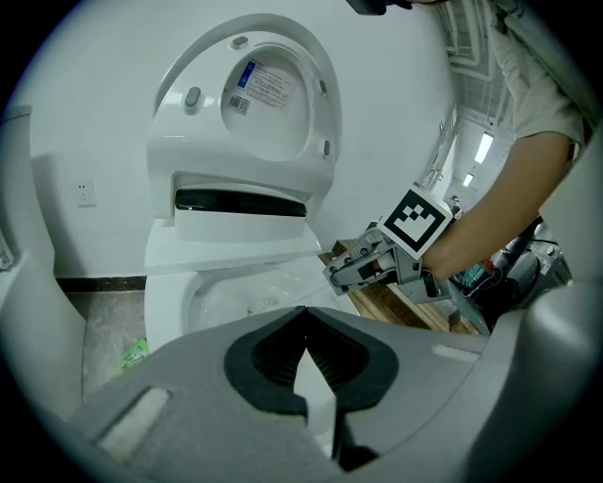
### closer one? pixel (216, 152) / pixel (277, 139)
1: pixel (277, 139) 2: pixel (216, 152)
2: pixel (216, 152)

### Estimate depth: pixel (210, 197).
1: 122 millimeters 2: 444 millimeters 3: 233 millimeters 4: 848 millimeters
3: 233 millimeters

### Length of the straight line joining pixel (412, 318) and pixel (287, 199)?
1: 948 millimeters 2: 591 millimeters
1: 948 millimeters

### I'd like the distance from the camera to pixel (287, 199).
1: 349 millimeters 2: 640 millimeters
1: 349 millimeters

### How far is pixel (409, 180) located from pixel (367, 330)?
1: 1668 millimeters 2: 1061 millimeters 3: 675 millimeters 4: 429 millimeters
1: 1668 millimeters

